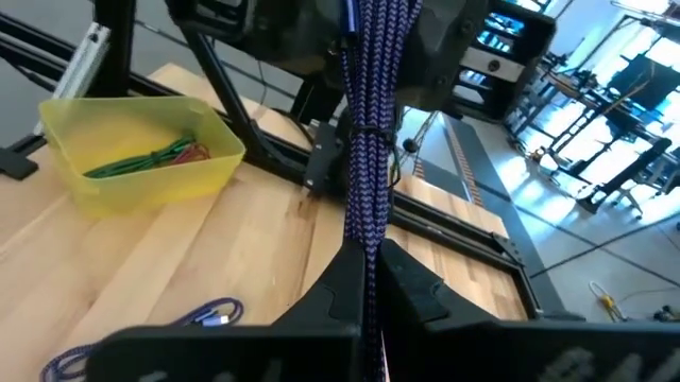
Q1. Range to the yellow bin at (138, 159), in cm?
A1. 41.4

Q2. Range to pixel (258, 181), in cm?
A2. 50.9

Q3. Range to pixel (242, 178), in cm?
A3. 49.9

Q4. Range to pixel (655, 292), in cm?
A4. 313.6

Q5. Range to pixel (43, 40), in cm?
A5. 48.4

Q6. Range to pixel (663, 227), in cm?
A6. 465.2

